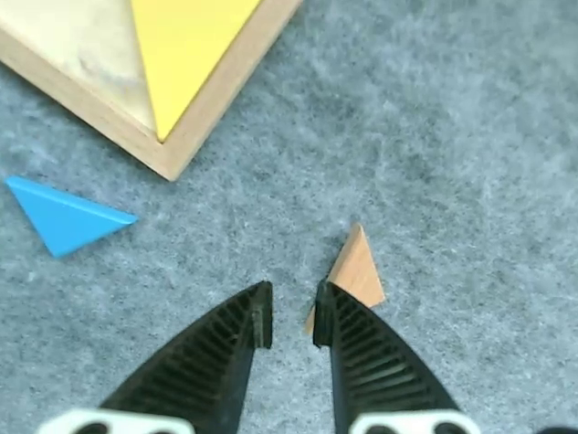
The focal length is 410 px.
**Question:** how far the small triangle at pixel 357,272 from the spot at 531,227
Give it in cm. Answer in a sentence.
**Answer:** Measured point to point, the small triangle at pixel 357,272 and the spot at 531,227 are 7.2 centimeters apart.

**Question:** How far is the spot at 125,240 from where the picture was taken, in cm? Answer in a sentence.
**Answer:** From where the picture was taken, the spot at 125,240 is about 16.6 centimeters away.

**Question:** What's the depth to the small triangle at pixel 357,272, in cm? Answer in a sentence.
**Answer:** The estimated depth of the small triangle at pixel 357,272 from the camera is 16.2 centimeters.

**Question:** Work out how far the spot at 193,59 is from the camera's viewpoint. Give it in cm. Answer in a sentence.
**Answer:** The camera is separated from the spot at 193,59 by 13.9 centimeters.

